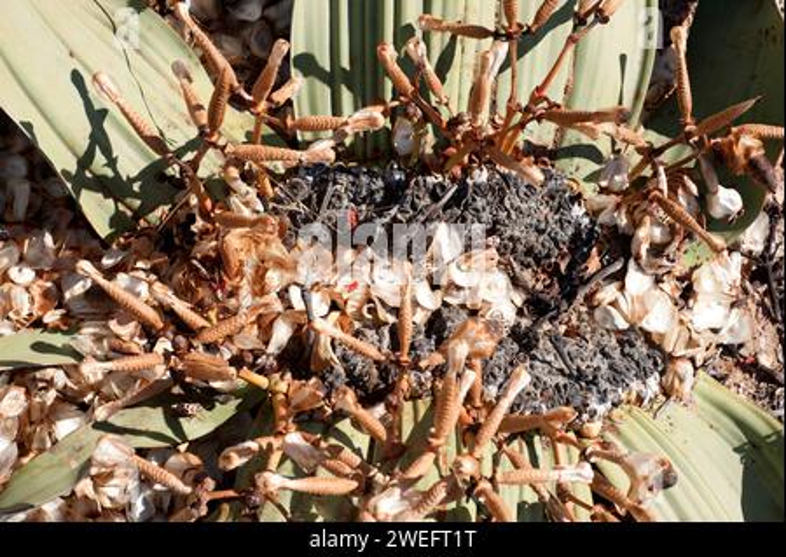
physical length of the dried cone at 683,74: 0.073 m
